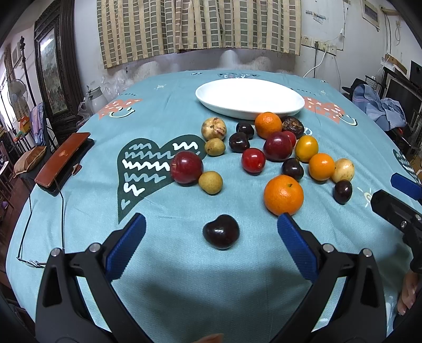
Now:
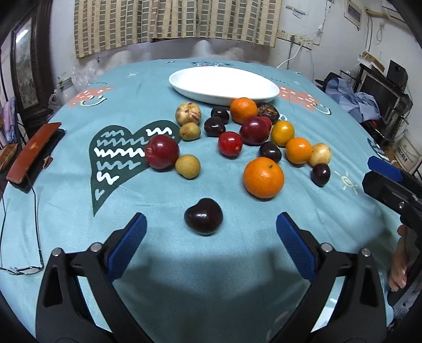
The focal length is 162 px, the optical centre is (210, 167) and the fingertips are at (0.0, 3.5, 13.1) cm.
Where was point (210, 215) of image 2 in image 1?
[227, 231]
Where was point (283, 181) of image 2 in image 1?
[302, 200]
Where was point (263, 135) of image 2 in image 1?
[286, 151]
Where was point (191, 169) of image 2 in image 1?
[213, 186]
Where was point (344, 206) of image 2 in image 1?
[363, 225]
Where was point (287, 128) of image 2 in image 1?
[310, 143]
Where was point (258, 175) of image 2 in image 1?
[276, 194]
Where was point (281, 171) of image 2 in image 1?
[301, 190]
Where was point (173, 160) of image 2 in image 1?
[197, 176]
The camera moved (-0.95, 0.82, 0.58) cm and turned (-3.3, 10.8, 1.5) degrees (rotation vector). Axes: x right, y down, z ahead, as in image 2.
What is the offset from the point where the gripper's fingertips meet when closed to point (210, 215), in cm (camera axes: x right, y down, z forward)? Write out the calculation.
Same point in image 1: (227, 231)
Lens distortion: too large to triangulate
Depth by eye ≈ 12.5 cm
Right of the camera = (x − centre x) × depth ÷ focal length = (210 − 210) × 12.5 ÷ 162 = 0.0 cm
Down from the camera = (y − centre y) × depth ÷ focal length = (215 − 167) × 12.5 ÷ 162 = 3.7 cm
From the fingertips = (right, down, depth) − fingertips = (0.0, 3.7, 12.5) − (0.0, 3.5, 13.1) = (0.0, 0.2, -0.6) cm
Between the fingers? yes
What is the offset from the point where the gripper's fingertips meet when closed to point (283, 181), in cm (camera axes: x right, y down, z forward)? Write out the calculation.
Same point in image 1: (302, 200)
Lens distortion: too large to triangulate
Depth by eye ≈ 15.2 cm
Right of the camera ≈ 7.3 cm
Down from the camera ≈ 1.4 cm
From the fingertips = (right, down, depth) − fingertips = (7.3, 1.4, 15.2) − (0.0, 3.5, 13.1) = (7.3, -2.1, 2.1) cm
Between the fingers? no
